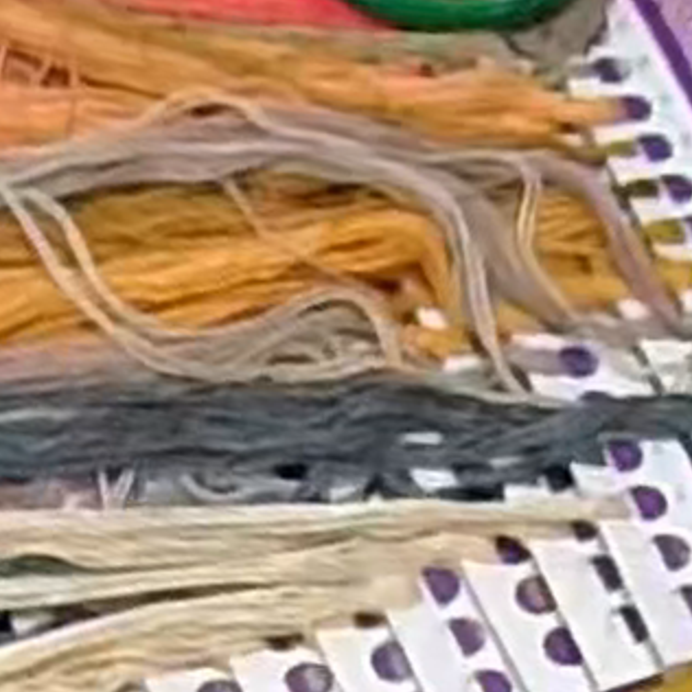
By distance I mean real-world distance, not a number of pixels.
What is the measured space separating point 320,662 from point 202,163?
12.8cm

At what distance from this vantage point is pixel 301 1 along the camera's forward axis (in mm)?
446

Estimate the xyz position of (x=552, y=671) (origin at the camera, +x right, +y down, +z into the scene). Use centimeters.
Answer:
(4.7, 7.4, 37.5)

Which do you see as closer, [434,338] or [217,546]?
[217,546]

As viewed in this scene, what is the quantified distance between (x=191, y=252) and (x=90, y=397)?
0.145 feet

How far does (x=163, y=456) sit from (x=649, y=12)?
0.627 ft

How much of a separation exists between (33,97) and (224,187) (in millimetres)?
55

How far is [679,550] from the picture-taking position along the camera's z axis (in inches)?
15.48

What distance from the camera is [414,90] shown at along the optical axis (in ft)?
1.420

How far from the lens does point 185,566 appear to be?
37.0 centimetres

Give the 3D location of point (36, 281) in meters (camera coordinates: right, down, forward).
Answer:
(-0.075, -0.016, 0.391)

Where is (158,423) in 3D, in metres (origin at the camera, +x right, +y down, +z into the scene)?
(-0.044, 0.018, 0.383)

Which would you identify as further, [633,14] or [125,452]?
[633,14]

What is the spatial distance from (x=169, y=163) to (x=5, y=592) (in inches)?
4.57

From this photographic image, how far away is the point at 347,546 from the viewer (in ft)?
1.225

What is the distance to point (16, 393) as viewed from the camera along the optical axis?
1.244ft

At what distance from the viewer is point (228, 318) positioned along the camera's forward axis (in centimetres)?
39.3

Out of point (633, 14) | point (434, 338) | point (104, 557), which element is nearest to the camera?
point (104, 557)

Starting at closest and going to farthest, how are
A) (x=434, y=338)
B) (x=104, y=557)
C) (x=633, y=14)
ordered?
(x=104, y=557), (x=434, y=338), (x=633, y=14)

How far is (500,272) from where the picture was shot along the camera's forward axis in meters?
0.407

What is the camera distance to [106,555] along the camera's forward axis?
36.8 centimetres
